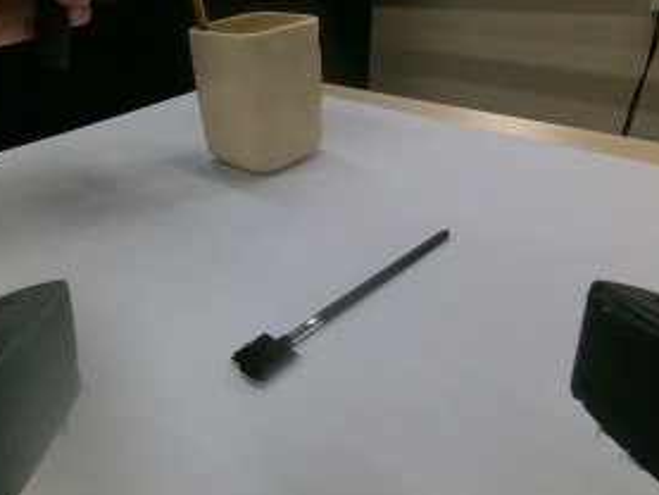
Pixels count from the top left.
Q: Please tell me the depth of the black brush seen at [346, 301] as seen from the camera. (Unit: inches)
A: 10.8 in
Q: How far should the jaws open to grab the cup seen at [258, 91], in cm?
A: 9.8 cm
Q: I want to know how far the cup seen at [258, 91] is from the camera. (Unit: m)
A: 0.380 m
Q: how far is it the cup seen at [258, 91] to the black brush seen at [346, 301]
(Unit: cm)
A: 18.7 cm
